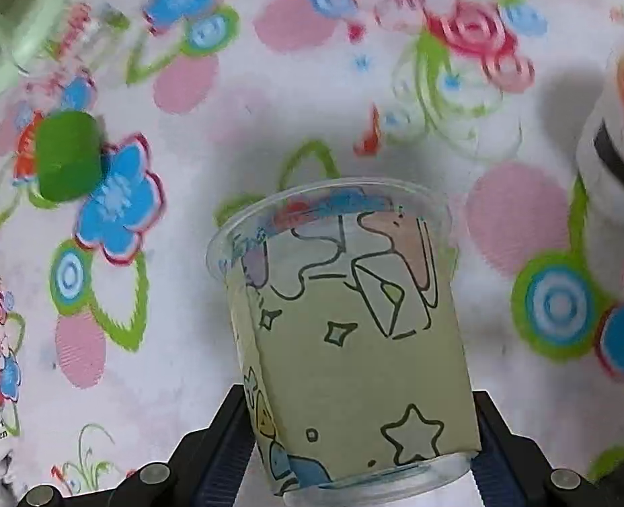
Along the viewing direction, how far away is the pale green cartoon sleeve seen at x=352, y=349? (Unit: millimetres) 84 millimetres
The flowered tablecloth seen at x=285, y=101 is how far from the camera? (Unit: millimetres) 241 millimetres
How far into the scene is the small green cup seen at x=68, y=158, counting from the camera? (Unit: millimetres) 236 millimetres
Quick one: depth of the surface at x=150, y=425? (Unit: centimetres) 23.3 centimetres
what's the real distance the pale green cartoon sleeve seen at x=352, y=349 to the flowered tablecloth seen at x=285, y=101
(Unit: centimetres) 19.5 centimetres
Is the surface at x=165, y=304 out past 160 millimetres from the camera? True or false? true
